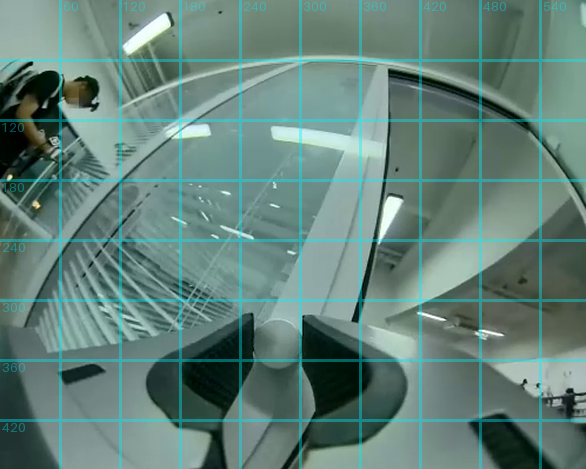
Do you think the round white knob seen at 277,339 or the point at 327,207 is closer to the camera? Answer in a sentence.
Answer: The round white knob seen at 277,339 sits closer.
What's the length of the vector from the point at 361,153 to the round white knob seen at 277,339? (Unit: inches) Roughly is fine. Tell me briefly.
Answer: Looks like 8 in.
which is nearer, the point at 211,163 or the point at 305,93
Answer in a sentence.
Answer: That's the point at 211,163.
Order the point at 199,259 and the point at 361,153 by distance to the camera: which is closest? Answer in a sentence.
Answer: The point at 199,259 sits closer.
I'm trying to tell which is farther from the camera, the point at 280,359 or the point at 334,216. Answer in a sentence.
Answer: It's the point at 334,216.
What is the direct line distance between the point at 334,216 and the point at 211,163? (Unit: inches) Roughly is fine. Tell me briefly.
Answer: 9 in
